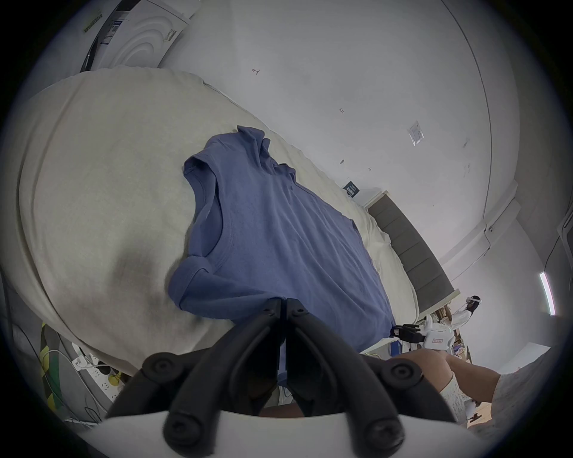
How far into the scene is the point at 333,176, counting from the camera (millimeters)?
Answer: 1416 mm.
Can you tell how far the point at 278,207 is from the camera (millimeters)?
Answer: 324 mm.
the point at 258,89 further than 500 mm from cam
Answer: Yes.
Work out how far the point at 325,302 is from the camera's viewpoint. Give it in millimeters.
Answer: 251 mm.
Along the viewing direction, how far away is the point at 178,287 (millimeters)?
Answer: 121 mm.
Estimate how far from the lens the point at 418,329 is. Give it in millimeters.
Answer: 371 mm.
